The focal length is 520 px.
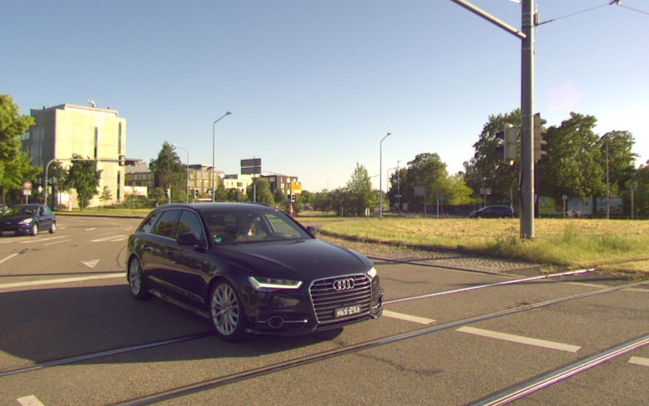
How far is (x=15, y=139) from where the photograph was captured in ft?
104

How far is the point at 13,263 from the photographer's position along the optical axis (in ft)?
50.4

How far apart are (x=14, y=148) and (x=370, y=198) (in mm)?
47913

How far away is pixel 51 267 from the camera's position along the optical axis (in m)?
13.9

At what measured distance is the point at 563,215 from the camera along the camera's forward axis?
70550mm

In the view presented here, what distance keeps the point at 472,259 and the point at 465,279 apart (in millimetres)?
2533

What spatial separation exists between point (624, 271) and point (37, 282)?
12445 mm

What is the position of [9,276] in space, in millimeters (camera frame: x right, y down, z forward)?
(-7295, 1653, 11969)

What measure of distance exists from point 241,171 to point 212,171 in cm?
1171

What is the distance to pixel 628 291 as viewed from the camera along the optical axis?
8886 mm

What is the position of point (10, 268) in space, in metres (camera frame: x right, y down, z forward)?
(-8.33, 1.69, 13.70)

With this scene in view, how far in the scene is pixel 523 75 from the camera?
42.0 feet

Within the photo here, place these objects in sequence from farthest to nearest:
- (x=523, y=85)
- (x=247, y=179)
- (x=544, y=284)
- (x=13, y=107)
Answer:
(x=247, y=179), (x=13, y=107), (x=523, y=85), (x=544, y=284)

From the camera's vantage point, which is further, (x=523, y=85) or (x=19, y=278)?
(x=523, y=85)

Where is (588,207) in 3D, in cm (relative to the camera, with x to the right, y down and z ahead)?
(4012, 59, 7907)

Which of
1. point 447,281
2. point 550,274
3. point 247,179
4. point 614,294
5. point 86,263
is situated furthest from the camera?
point 247,179

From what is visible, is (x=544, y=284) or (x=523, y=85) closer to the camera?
(x=544, y=284)

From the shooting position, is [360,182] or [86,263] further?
[360,182]

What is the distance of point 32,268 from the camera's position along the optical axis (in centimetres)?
1360

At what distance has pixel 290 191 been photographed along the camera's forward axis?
2561 inches

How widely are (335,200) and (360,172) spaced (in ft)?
17.4

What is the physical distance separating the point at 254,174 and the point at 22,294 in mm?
31432

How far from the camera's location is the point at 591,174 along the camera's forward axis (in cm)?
7962
